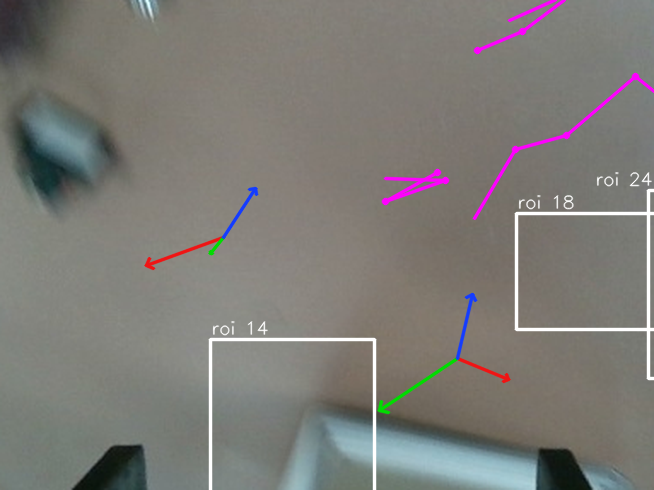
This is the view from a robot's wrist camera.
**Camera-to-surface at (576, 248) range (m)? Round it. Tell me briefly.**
Roughly 0.42 m from the viewpoint.

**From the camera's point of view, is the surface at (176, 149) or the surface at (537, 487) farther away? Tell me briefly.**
the surface at (176, 149)

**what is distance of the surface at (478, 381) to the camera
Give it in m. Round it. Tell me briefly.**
0.51 m from the camera.

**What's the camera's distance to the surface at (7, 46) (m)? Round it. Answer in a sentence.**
Its depth is about 0.36 m.

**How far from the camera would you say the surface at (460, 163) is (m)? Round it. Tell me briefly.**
0.39 m.

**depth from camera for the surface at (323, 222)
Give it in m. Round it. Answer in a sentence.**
I'd say 0.43 m.

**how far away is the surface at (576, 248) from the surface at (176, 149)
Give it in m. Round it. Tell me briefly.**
About 0.26 m, straight-line.

